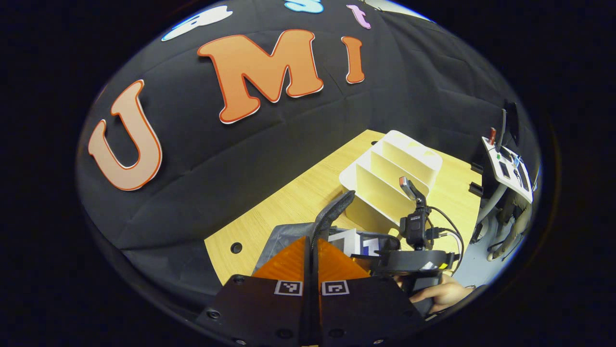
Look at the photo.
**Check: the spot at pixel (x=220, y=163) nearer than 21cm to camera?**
no

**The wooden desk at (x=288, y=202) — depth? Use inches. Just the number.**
24.4

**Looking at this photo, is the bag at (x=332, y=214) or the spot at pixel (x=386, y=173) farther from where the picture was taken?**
spot at pixel (x=386, y=173)

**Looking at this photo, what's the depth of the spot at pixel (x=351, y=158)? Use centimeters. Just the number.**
73.2

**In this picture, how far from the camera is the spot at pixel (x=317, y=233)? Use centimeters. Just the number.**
13.6

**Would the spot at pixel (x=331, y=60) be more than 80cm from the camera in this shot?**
no

